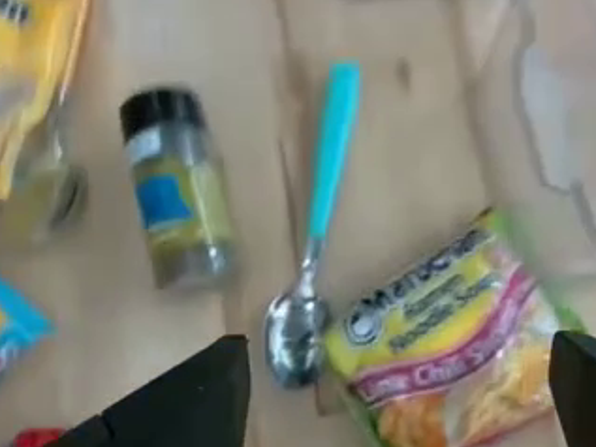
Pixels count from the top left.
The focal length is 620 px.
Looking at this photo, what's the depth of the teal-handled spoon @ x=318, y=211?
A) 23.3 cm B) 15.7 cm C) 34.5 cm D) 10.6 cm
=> C) 34.5 cm
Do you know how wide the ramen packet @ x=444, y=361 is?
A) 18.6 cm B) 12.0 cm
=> B) 12.0 cm
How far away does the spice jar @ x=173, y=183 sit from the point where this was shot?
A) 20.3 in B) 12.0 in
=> B) 12.0 in
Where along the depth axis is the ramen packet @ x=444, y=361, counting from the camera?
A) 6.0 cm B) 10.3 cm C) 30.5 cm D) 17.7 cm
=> C) 30.5 cm
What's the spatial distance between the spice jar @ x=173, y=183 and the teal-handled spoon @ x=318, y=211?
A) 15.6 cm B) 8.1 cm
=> B) 8.1 cm
